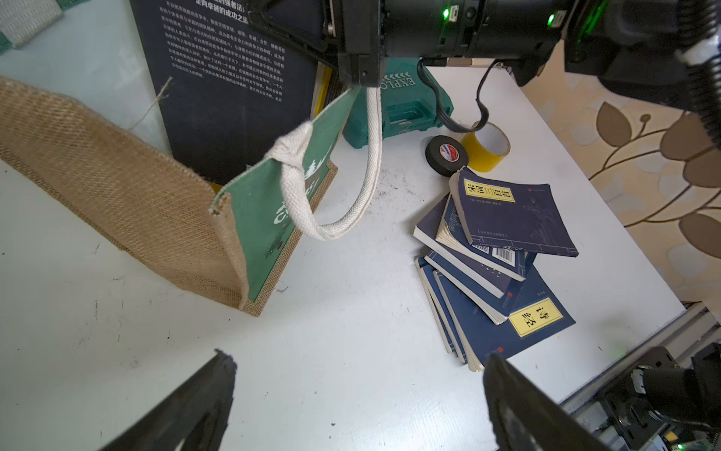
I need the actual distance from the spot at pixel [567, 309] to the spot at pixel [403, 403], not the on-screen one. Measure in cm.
Just about 33.4 cm.
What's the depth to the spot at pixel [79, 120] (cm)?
11.6 cm.
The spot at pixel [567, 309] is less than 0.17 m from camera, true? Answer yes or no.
no
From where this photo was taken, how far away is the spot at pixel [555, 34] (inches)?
Depth: 5.7 in.
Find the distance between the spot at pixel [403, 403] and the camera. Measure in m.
That's 0.305 m.
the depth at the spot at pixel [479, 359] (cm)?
Around 31.2 cm.
